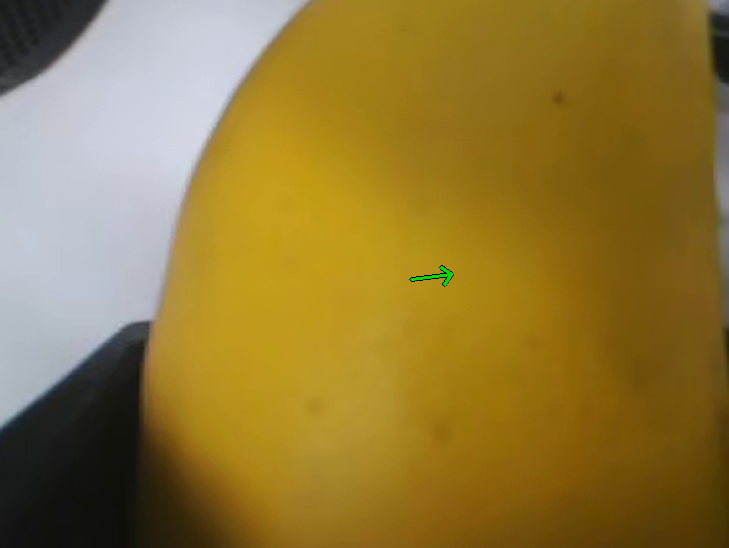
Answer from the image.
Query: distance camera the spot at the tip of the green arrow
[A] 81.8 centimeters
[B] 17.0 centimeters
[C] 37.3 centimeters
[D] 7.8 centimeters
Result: [D]
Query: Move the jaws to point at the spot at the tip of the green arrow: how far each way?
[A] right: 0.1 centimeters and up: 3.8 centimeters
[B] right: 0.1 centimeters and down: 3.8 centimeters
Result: [A]
